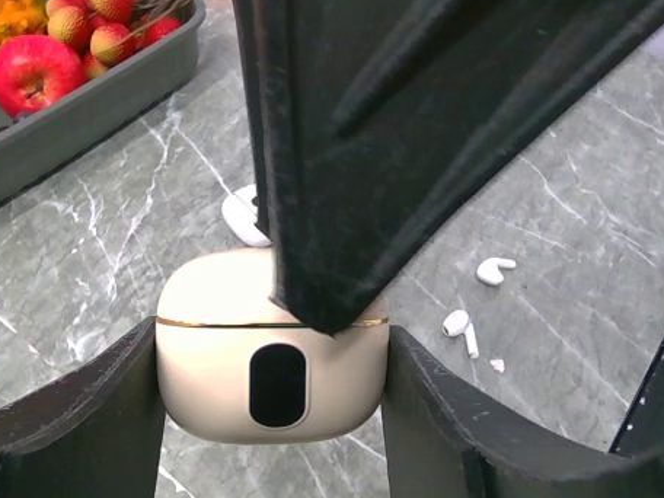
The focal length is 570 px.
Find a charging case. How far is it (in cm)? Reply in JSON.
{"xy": [245, 374], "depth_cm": 12.1}
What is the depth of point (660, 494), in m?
0.04
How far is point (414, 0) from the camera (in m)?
0.08
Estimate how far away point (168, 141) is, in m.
0.50
